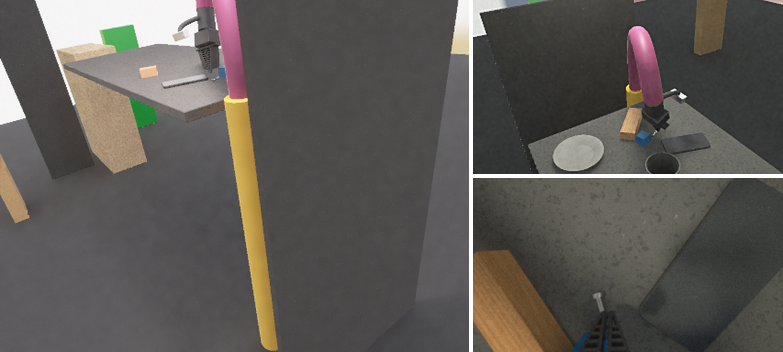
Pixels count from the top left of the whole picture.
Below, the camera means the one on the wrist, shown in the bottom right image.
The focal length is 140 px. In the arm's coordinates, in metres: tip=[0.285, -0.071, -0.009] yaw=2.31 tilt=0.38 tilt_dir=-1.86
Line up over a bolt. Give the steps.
Bolt: at (599, 299)
Where the gripper would land: (614, 300)
Offset right in the image ≈ -0.014 m
Offset up in the image ≈ 0.004 m
Image right, in the arm's axes = (cos(yaw), sin(yaw)) = (cos(2.31), sin(2.31)) = (-0.674, 0.739)
Image up, in the arm's axes = (-sin(yaw), cos(yaw)) = (-0.739, -0.674)
Move = offset right * image right + offset up * image up = -0.014 * (-0.674, 0.739) + 0.004 * (-0.739, -0.674) = (0.006, -0.013) m
Target = tip + move = (0.285, -0.071) + (0.006, -0.013) = (0.291, -0.084) m
Distance to move = sqrt(0.006^2 + (-0.013)^2) = 0.014 m
Lined up already (within 0.02 m)? 0.014 < 0.02, so yes
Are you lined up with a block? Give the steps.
Block: at (513, 319)
Where the gripper would land: (614, 300)
Offset right in the image ≈ -0.092 m
Offset up in the image ≈ -0.009 m
Image right, in the arm's axes = (cos(yaw), sin(yaw)) = (cos(2.31), sin(2.31)) = (-0.674, 0.739)
Image up, in the arm's axes = (-sin(yaw), cos(yaw)) = (-0.739, -0.674)
Move = offset right * image right + offset up * image up = -0.092 * (-0.674, 0.739) + (-0.009) * (-0.739, -0.674) = (0.069, -0.062) m
Target = tip + move = (0.285, -0.071) + (0.069, -0.062) = (0.354, -0.133) m
Distance to move = sqrt(0.069^2 + (-0.062)^2) = 0.093 m
Lined up (within 0.02 m)? 0.093 >= 0.02, so no
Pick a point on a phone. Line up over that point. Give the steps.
Phone: at (724, 263)
Where the gripper would land: (614, 300)
Offset right in the image ≈ 0.099 m
Offset up in the image ≈ 0.042 m
Image right, in the arm's axes = (cos(yaw), sin(yaw)) = (cos(2.31), sin(2.31)) = (-0.674, 0.739)
Image up, in the arm's axes = (-sin(yaw), cos(yaw)) = (-0.739, -0.674)
Move = offset right * image right + offset up * image up = 0.099 * (-0.674, 0.739) + 0.042 * (-0.739, -0.674) = (-0.098, 0.045) m
Target = tip + move = (0.285, -0.071) + (-0.098, 0.045) = (0.187, -0.026) m
Distance to move = sqrt((-0.098)^2 + 0.045^2) = 0.108 m
Lined up already (within 0.02 m)? 0.108 >= 0.02, so no
